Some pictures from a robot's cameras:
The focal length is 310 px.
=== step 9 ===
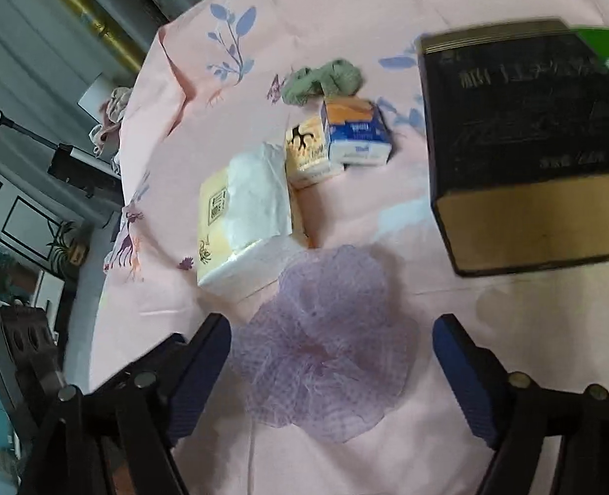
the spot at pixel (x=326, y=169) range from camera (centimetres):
26.6
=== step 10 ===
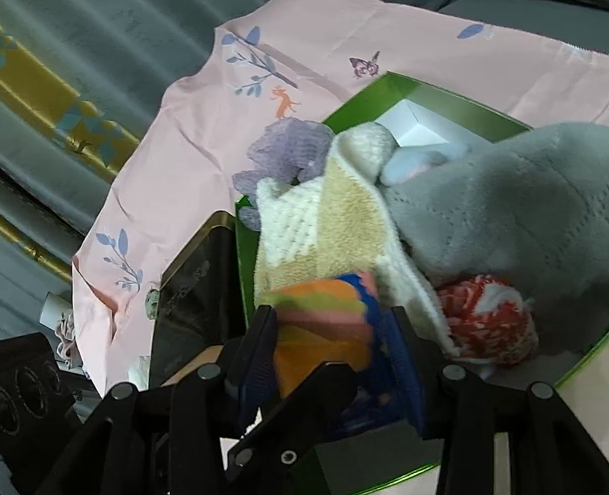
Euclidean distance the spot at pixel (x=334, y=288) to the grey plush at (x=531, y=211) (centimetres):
8.8
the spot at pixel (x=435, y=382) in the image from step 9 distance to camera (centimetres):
15.3
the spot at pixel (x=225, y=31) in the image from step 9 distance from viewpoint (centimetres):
47.9
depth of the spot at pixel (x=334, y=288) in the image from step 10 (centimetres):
12.1
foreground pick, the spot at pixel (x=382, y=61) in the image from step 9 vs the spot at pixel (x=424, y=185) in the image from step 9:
spot at pixel (x=424, y=185) in the image from step 9
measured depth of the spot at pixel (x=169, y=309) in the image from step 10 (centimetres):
25.0
